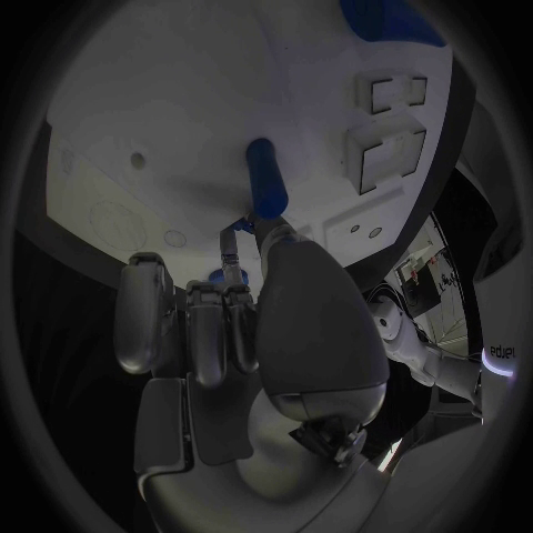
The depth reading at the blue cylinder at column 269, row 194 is 5.9 centimetres.
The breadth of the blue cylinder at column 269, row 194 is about 1.4 centimetres.
